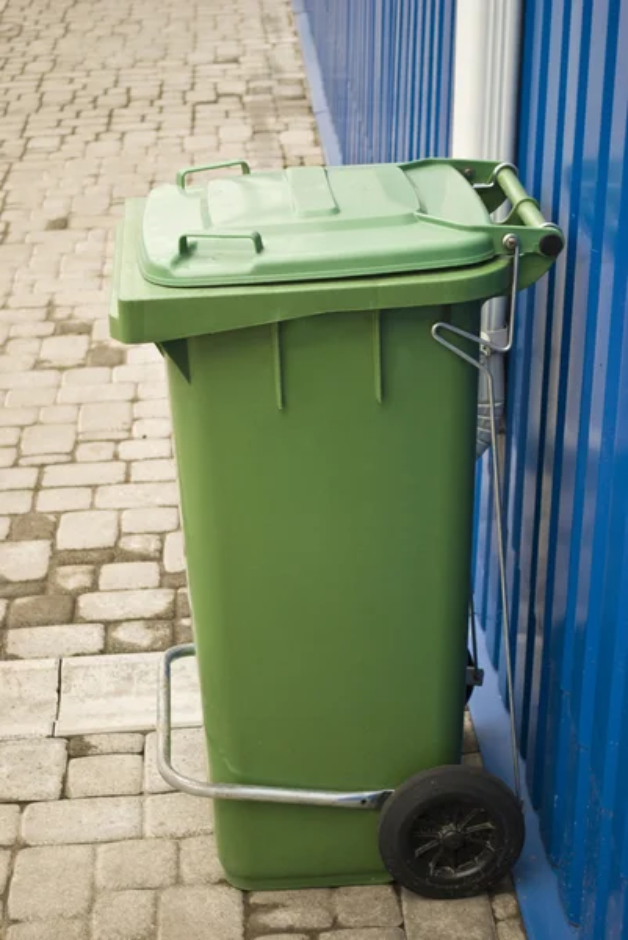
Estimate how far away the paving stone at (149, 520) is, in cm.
595.3
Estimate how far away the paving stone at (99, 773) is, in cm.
441.0
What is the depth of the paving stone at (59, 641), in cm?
510.9
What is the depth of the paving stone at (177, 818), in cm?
423.4
